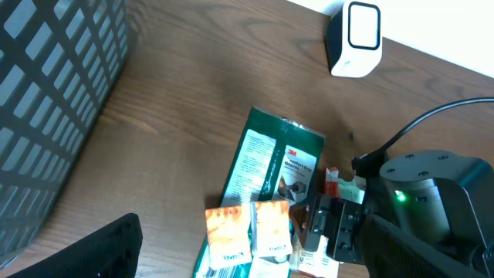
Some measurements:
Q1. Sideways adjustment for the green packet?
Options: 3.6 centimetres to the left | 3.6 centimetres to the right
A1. 3.6 centimetres to the right

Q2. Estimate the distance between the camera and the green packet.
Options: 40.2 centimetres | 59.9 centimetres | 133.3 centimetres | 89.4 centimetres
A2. 40.2 centimetres

